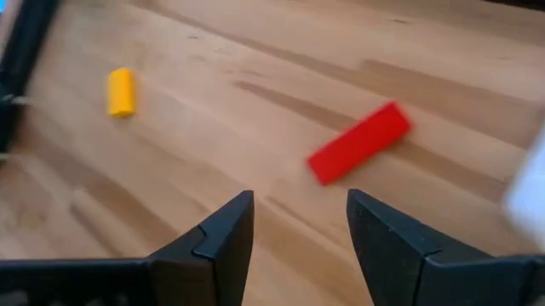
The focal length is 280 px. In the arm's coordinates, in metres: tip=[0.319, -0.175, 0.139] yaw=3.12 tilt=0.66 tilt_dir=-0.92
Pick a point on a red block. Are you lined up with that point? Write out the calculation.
Red block: at (383, 127)
Spot straight below the gripper: (363, 197)
Gap right in the picture ≈ 0.021 m
Gap up in the picture ≈ 0.056 m
Picture right, in the arm's axes = (cos(yaw), sin(yaw)) = (cos(3.12), sin(3.12)) = (-1.000, 0.022)
Picture up, in the arm's axes = (-sin(yaw), cos(yaw)) = (-0.022, -1.000)
Move = gap right × picture right + gap up × picture up = 0.021 × (-1.000, 0.022) + 0.056 × (-0.022, -1.000) = (-0.022, -0.056) m
Goal = tip + move = (0.319, -0.175) + (-0.022, -0.056) = (0.297, -0.231) m
Length of the move = √((-0.022)² + (-0.056)²) = 0.060 m
Lined up (within 0.02 m)? 0.060 ≥ 0.02, so no
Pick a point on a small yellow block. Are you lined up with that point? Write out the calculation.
Small yellow block: at (120, 79)
Spot straight below the gripper: (363, 197)
Gap right in the picture ≈ -0.295 m
Gap up in the picture ≈ 0.148 m
Picture right, in the arm's axes = (cos(yaw), sin(yaw)) = (cos(3.12), sin(3.12)) = (-1.000, 0.022)
Picture up, in the arm's axes = (-sin(yaw), cos(yaw)) = (-0.022, -1.000)
Move = gap right × picture right + gap up × picture up = -0.295 × (-1.000, 0.022) + 0.148 × (-0.022, -1.000) = (0.292, -0.154) m
Goal = tip + move = (0.319, -0.175) + (0.292, -0.154) = (0.611, -0.329) m
Length of the move = √(0.292² + (-0.154)²) = 0.330 m
Lined up (within 0.02 m)? 0.330 ≥ 0.02, so no
